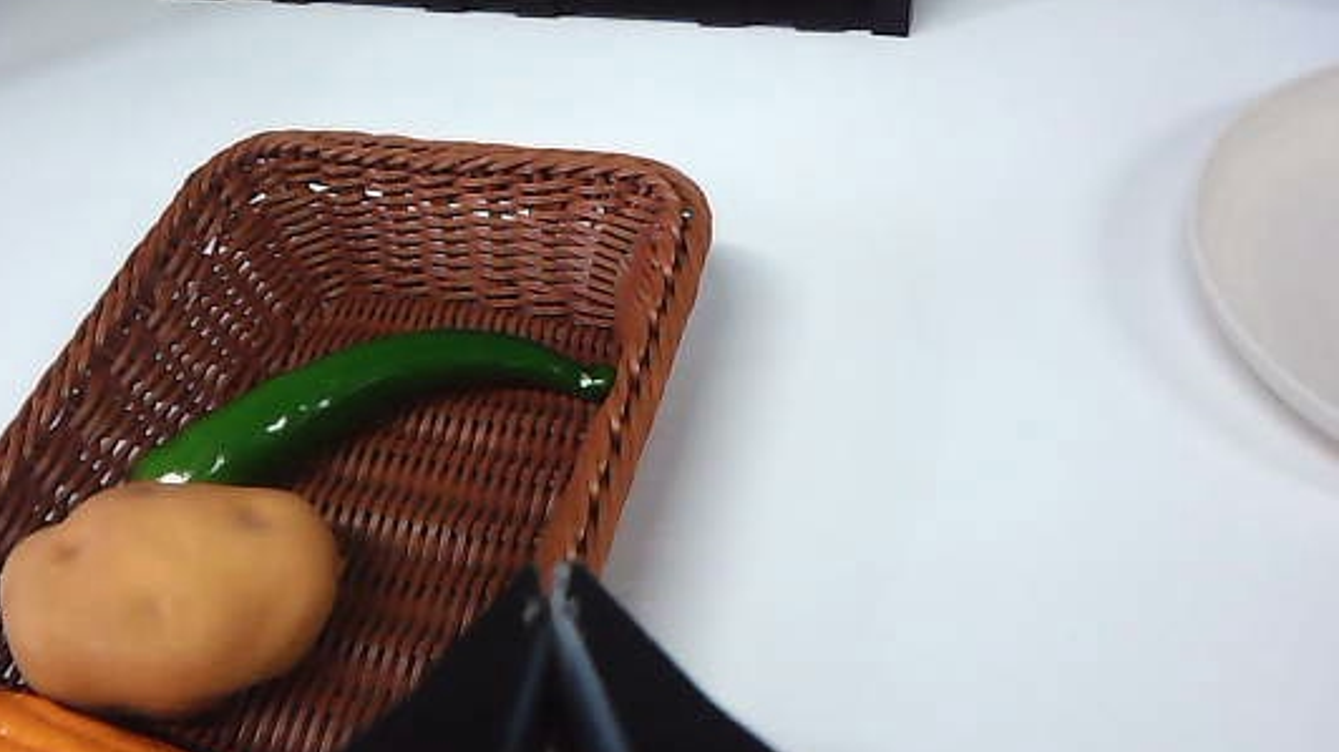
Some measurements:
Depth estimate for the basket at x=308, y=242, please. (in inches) 17.3 in
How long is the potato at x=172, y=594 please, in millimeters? 91 mm
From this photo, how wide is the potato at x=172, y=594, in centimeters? 6.2 cm
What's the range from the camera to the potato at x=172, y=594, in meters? 0.298 m
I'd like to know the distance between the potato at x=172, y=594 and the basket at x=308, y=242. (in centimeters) 17.9 cm
